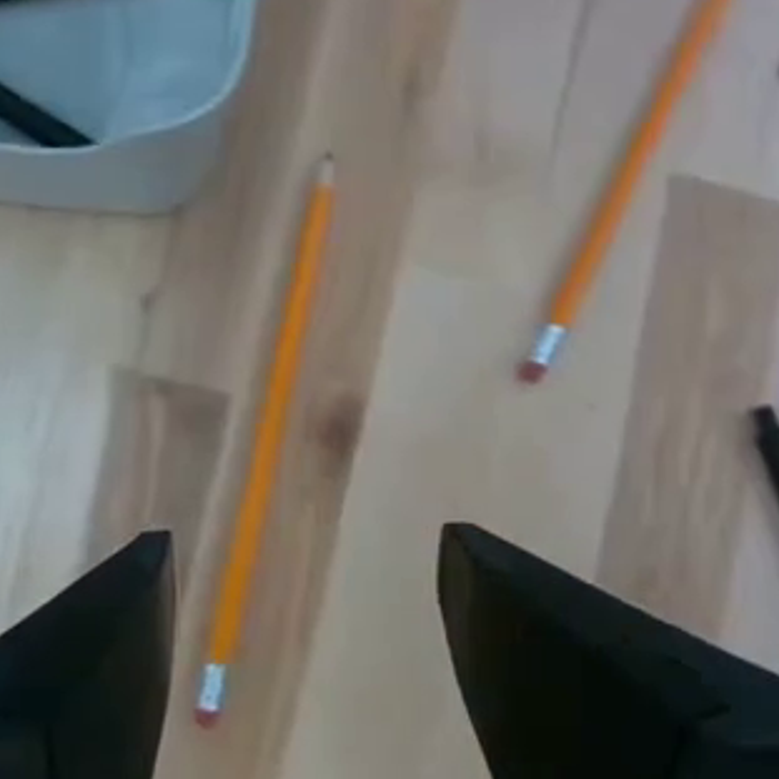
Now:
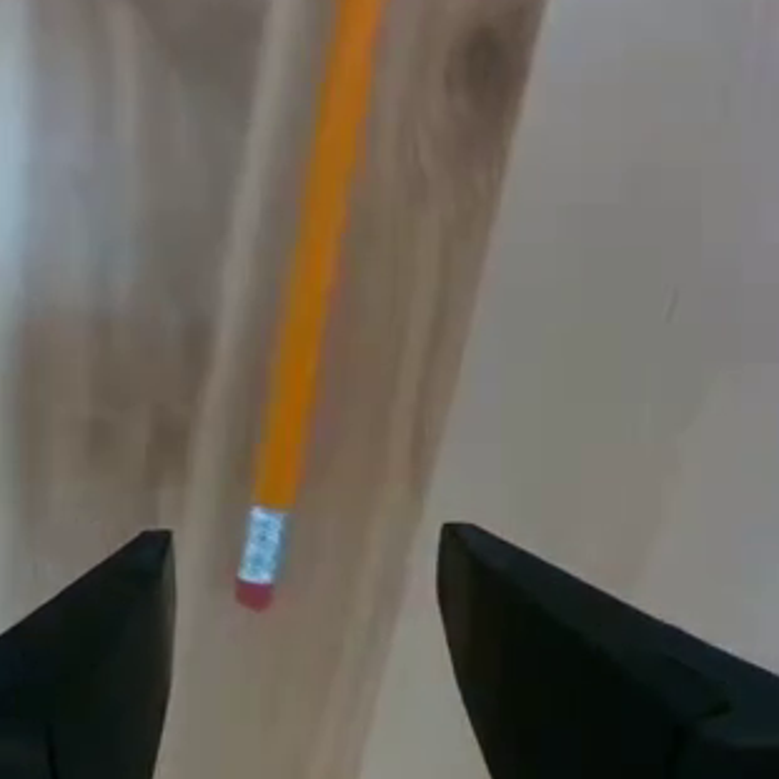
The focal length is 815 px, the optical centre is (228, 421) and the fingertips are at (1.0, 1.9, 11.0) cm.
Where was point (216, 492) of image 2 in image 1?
[187, 654]
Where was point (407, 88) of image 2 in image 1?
[298, 442]
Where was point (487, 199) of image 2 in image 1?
[338, 500]
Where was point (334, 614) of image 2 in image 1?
[253, 735]
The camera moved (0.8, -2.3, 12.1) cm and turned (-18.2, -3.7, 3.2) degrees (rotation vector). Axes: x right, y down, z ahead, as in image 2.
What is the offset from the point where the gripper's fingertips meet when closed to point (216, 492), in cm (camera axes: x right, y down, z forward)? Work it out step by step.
Same point in image 1: (187, 654)
Lens distortion: small
Without the rotation = (187, 654) rotated by (18.2, 3.7, -3.2) degrees = (246, 389)
Disparity in y = 389 - 492 = -103 px
Pixels from centre = 389 - 421 = -32 px
Depth = (focal length * move down - pixels from centre * move ahead) / disparity = (815 * (-2.3) - (-32) * 12.1) / (-103) = (-1874.5 - (-387.2)) / (-103) = -1487.3 / (-103) = 14.4 cm
Right of the camera = (x - centre x) * depth / focal length = (216 - 228) * 14.4 / 815 = -0.2 cm
Down from the camera = (y - centre y) * depth / focal length = (492 - 421) * 14.4 / 815 = 1.3 cm
Offset = (right, down, depth) - fingertips = (-0.2, 1.3, 14.4) - (1.0, 1.9, 11.0) = (-1.2, -0.6, 3.4) cm
Between the fingers? no
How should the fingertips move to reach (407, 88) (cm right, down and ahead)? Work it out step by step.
Same point in image 1: (298, 442)
Lens distortion: too large to triangulate
Depth: about 13.4 cm
Right of the camera = (x - centre x) * depth / focal length = (407 - 228) * 13.4 / 815 = 2.9 cm
Down from the camera = (y - centre y) * depth / focal length = (88 - 421) * 13.4 / 815 = -5.5 cm
Offset = (right, down, depth) - fingertips = (2.9, -5.5, 13.4) - (1.0, 1.9, 11.0) = (1.9, -7.4, 2.4) cm
Between the fingers? no
